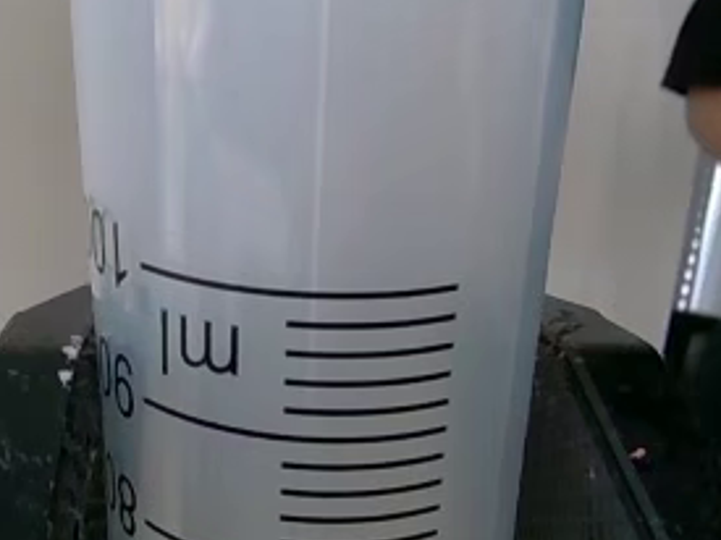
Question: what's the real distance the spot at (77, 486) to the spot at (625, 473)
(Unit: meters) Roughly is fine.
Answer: 0.04 meters.

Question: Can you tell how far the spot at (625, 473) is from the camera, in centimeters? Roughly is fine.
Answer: 7 centimeters.

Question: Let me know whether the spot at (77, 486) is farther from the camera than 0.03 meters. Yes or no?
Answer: Yes.

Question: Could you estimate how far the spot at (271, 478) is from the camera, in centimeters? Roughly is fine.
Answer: 7 centimeters.

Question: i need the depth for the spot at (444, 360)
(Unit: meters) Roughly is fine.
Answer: 0.07 meters.

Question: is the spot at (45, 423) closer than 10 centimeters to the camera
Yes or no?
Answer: Yes.

